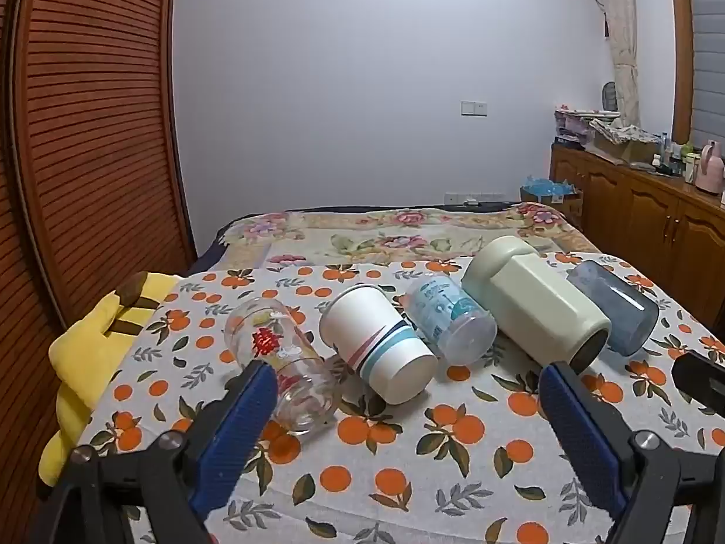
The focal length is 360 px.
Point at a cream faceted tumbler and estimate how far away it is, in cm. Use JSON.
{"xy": [536, 305], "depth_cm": 28.9}
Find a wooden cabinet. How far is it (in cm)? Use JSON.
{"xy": [676, 224], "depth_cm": 126.7}
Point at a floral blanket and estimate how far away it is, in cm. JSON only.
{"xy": [401, 229], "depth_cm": 134.2}
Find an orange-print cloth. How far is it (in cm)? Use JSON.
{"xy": [413, 492], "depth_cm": 20.0}
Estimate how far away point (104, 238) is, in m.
0.660
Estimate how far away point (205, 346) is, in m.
0.316
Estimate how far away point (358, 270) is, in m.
0.469
